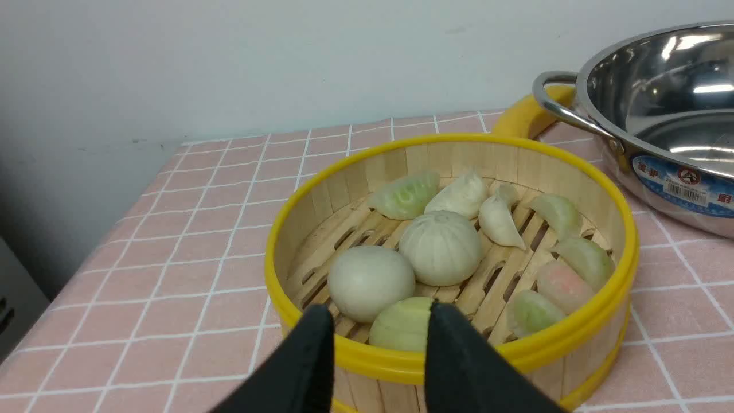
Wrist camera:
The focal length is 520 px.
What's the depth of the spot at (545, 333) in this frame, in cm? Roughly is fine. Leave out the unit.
23
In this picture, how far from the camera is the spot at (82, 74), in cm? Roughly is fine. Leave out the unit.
57
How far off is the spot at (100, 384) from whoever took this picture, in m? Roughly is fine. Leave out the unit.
0.33
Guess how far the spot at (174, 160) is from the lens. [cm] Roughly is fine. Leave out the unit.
57
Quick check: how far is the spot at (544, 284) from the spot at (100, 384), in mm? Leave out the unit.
282
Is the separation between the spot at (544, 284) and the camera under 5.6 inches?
no
